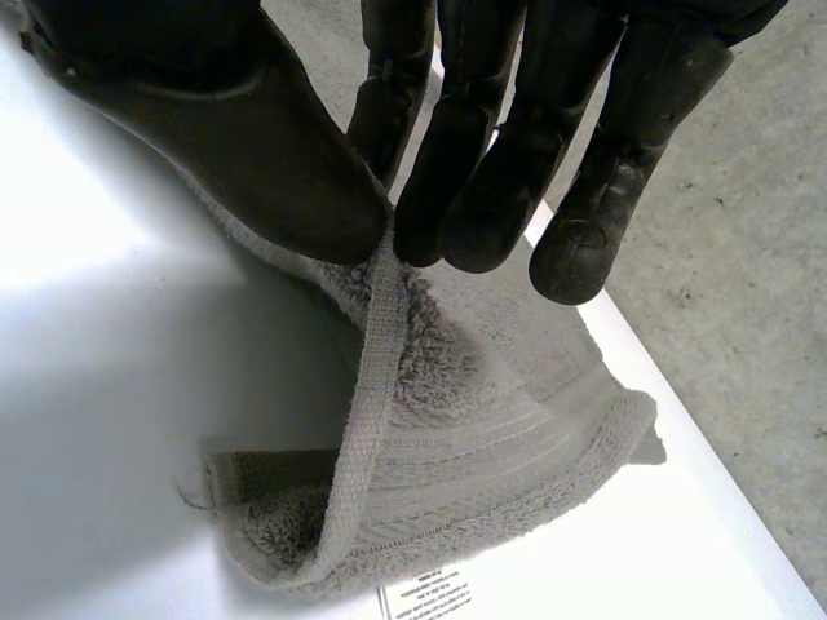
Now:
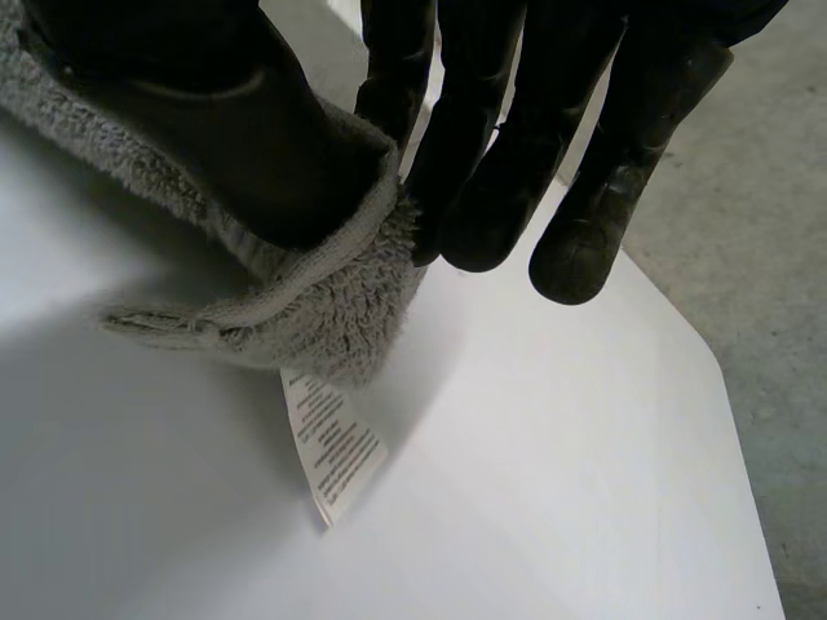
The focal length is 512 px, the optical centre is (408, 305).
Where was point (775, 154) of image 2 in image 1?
out of view
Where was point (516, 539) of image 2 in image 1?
out of view
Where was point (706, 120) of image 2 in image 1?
out of view
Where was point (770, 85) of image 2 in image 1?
out of view
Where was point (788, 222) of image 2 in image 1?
out of view
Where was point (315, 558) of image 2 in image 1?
out of view
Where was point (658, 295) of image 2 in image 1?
[802, 588]
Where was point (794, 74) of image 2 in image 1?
out of view
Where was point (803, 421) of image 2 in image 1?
out of view
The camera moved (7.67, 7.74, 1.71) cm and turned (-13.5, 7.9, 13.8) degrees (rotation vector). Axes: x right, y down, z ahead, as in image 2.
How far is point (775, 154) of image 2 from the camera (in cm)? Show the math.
Same point in image 1: out of view, so can't triangulate
Depth by eye: about 55.5 cm
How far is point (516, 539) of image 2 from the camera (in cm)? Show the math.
Same point in image 1: out of view, so can't triangulate
Depth by eye: about 20.1 cm
